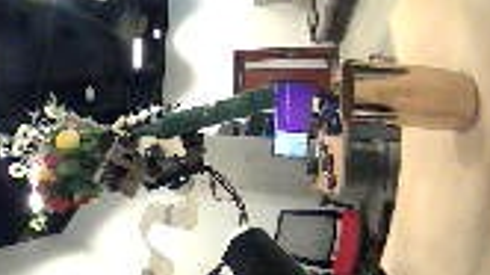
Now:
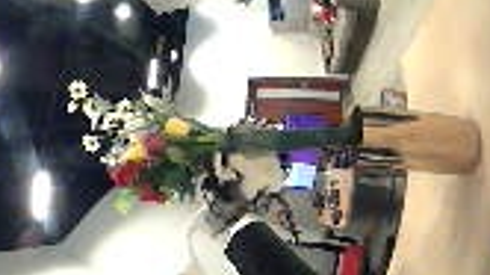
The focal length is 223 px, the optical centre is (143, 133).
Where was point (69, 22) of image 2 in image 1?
[47, 8]
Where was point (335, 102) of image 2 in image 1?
[322, 69]
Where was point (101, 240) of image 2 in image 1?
[101, 225]
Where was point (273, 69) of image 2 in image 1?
[258, 41]
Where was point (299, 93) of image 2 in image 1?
[286, 63]
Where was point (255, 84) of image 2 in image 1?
[241, 56]
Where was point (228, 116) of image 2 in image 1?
[216, 91]
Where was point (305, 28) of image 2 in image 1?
out of view
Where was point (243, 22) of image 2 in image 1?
out of view
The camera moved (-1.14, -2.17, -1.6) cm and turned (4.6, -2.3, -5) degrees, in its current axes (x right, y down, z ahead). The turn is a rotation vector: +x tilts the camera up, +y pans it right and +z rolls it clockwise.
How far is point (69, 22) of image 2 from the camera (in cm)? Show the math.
Match in image 1: (47, 8)
Lens distortion: too large to triangulate
Depth by eye ≈ 296.7 cm
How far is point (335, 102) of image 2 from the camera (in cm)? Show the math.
Match in image 1: (322, 69)
Lens distortion: too large to triangulate
Depth by eye ≈ 301.3 cm
